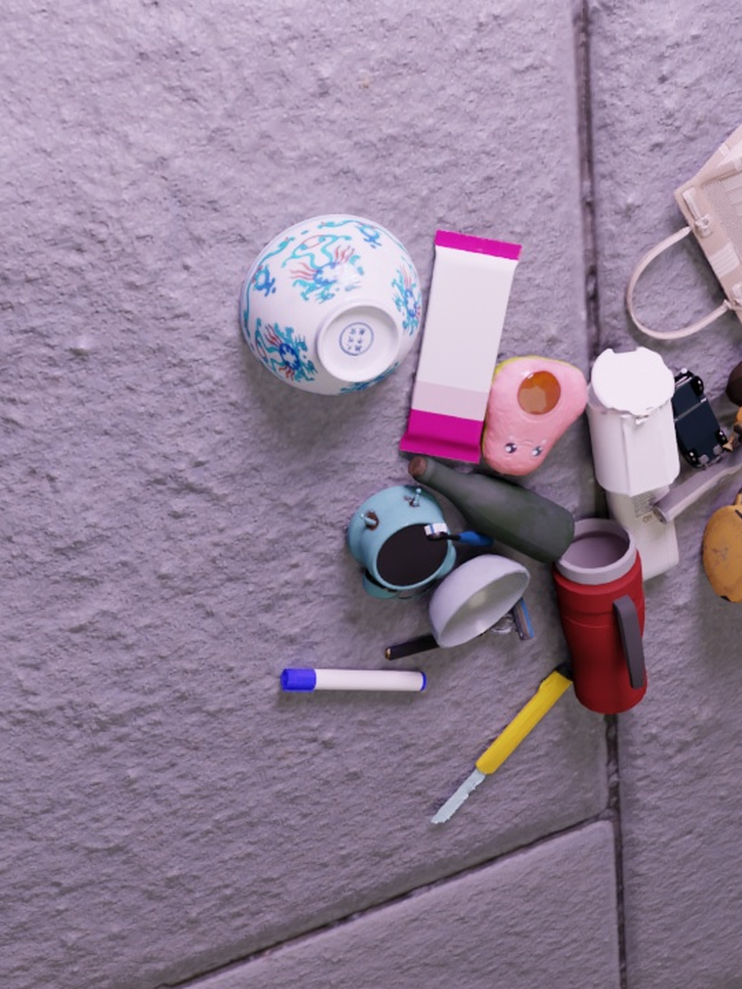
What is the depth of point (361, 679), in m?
1.18
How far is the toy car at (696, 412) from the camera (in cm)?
117.1
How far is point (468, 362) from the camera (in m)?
1.02
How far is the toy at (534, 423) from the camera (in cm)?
108.4
